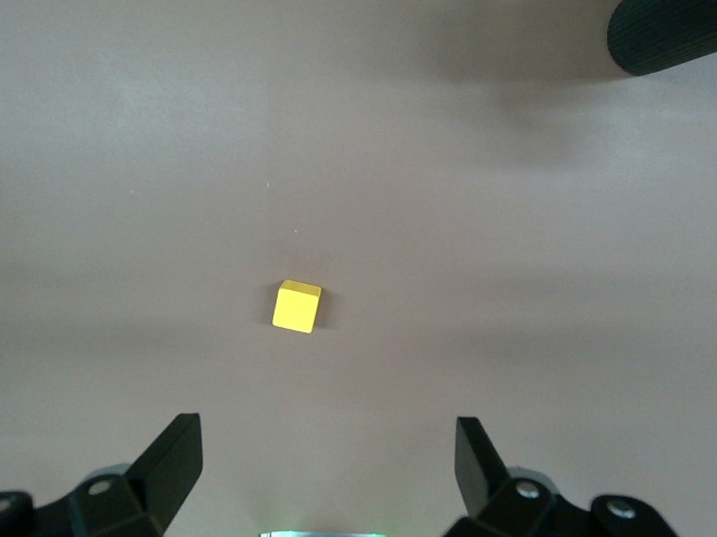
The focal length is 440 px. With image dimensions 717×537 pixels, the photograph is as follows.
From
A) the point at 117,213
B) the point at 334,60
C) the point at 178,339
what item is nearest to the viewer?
the point at 334,60

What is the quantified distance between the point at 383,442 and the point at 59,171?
22.26 inches

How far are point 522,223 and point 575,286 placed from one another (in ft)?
0.38

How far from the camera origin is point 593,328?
594 mm

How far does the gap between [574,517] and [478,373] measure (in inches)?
20.69

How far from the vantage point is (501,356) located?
60.1cm

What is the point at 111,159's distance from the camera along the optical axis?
54.0 cm

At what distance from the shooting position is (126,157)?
1.770 ft

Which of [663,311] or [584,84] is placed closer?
[584,84]

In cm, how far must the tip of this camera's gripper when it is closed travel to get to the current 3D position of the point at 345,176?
42.3

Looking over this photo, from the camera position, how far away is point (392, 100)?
0.53 m

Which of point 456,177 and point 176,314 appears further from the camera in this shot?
point 176,314

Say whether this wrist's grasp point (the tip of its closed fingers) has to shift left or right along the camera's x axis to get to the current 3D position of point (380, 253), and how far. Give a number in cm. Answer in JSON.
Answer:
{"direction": "right", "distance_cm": 3.6}

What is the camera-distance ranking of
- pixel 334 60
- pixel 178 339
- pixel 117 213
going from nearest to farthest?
pixel 334 60 < pixel 117 213 < pixel 178 339

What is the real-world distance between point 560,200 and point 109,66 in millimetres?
583

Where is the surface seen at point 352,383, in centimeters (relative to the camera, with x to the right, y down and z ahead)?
(-1.3, 15.9, 60.9)

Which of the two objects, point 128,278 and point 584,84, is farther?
point 128,278

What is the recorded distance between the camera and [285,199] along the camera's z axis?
1.813 ft

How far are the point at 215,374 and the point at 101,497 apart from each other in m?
0.53

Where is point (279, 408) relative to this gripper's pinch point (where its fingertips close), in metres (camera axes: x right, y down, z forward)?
(-0.106, 0.138, 0.453)

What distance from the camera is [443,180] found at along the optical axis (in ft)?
1.80

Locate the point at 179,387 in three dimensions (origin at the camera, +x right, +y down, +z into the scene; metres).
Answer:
(-0.256, 0.166, 0.608)

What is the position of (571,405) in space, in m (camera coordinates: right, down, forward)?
(0.302, 0.195, 0.618)

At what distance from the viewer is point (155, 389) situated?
60.9 centimetres

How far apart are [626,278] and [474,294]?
8.13 inches

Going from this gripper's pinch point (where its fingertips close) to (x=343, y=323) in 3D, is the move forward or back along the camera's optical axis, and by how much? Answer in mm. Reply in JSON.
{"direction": "forward", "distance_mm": 426}

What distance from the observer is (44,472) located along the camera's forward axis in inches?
25.07
